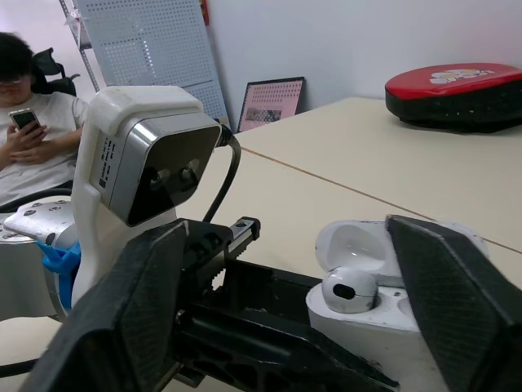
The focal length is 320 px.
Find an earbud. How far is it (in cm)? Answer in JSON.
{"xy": [349, 289], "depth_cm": 9.2}
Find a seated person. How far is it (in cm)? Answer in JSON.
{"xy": [53, 169], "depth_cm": 101.5}
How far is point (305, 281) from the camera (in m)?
0.13
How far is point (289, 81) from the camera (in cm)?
92.8
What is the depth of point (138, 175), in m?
0.10
